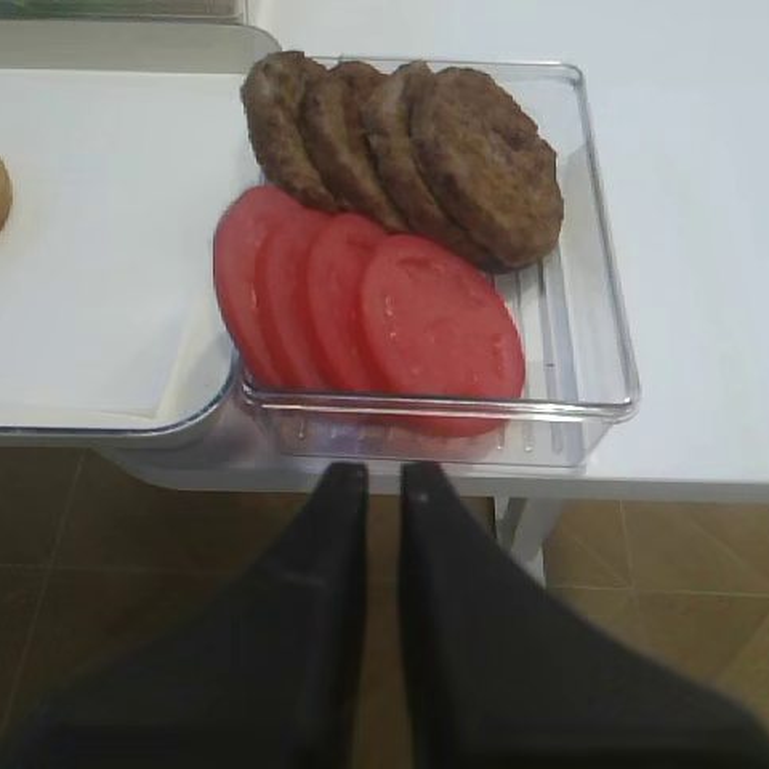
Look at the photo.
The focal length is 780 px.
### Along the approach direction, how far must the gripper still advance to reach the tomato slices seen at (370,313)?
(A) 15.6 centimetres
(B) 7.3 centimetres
A

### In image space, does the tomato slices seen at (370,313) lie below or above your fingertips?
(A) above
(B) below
A

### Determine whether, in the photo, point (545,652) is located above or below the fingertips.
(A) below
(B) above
A

